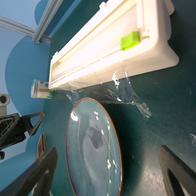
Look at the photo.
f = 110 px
Tell me how far the end effector's fingertips are from the green slider at 130,40. Give it in meters.
Answer: 0.105
Tell me how far the end effector's fingertips are from the plate at 94,149. Give it in meters.
Answer: 0.173
